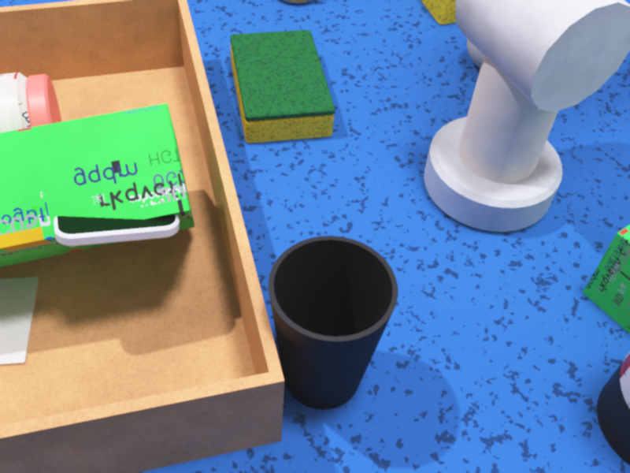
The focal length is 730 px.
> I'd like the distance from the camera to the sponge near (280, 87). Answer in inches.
24.1
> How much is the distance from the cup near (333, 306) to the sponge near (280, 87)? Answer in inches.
9.1
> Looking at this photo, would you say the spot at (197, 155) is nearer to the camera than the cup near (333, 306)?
No.
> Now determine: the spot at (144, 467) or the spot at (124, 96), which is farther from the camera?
spot at (124, 96)
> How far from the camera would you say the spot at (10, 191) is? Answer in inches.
16.7
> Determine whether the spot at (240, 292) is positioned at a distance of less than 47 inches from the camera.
Yes.
